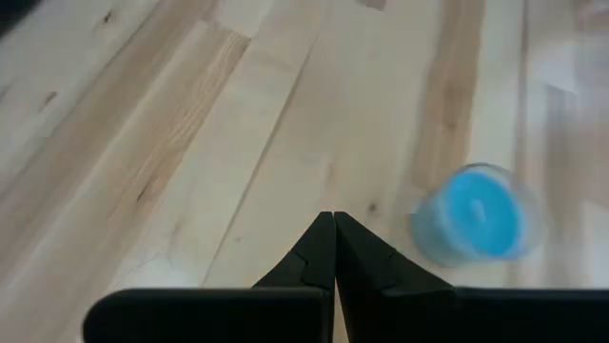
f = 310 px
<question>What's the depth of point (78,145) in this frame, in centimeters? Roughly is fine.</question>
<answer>18</answer>
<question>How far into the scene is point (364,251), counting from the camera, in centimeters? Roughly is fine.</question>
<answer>8</answer>
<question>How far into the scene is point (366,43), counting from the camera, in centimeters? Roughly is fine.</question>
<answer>25</answer>
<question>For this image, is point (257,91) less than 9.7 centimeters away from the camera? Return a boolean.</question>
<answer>False</answer>
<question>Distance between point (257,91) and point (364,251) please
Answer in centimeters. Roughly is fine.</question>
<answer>17</answer>
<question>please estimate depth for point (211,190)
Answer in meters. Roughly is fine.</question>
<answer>0.18</answer>
